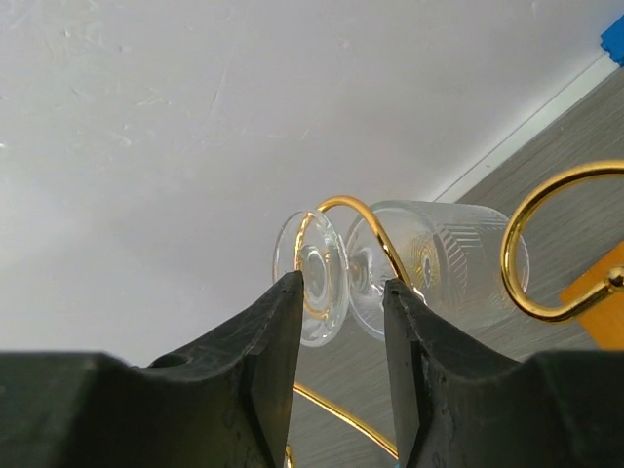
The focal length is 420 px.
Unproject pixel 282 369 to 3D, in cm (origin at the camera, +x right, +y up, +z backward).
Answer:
(-0.7, -3.3, -10.3)

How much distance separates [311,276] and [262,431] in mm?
100

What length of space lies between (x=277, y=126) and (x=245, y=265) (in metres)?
0.265

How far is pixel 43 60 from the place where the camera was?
10.70 inches

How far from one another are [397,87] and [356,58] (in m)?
0.055

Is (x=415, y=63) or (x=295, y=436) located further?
(x=295, y=436)

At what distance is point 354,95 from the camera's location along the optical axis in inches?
14.21

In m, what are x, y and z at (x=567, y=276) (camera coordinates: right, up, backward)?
(0.260, -0.043, -0.404)

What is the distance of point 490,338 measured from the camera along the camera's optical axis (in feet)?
1.563

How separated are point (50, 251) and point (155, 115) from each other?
0.215m

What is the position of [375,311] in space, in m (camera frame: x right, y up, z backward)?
(0.028, -0.034, -0.181)

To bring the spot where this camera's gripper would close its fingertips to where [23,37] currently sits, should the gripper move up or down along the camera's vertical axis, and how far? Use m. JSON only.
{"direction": "up", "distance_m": 0.130}

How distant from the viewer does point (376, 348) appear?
2.117ft

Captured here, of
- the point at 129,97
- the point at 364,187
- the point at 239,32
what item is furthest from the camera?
the point at 364,187

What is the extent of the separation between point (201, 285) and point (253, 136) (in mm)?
300

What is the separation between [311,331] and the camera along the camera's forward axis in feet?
0.576

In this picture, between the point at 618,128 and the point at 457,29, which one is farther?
the point at 618,128

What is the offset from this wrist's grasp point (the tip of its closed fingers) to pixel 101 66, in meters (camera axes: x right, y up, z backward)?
(-0.146, 0.125, -0.135)

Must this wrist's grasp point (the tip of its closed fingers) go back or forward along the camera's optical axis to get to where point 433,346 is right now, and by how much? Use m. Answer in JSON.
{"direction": "back", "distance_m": 0.069}

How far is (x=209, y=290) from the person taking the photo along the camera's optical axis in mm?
627

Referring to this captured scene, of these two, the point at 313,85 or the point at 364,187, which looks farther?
the point at 364,187

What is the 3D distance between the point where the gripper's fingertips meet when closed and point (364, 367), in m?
0.559

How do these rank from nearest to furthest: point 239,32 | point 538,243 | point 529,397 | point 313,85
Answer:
point 529,397 < point 239,32 < point 313,85 < point 538,243

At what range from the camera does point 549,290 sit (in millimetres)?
420

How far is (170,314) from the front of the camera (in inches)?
26.29

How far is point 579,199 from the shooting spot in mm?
397

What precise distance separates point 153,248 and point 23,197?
0.142 m
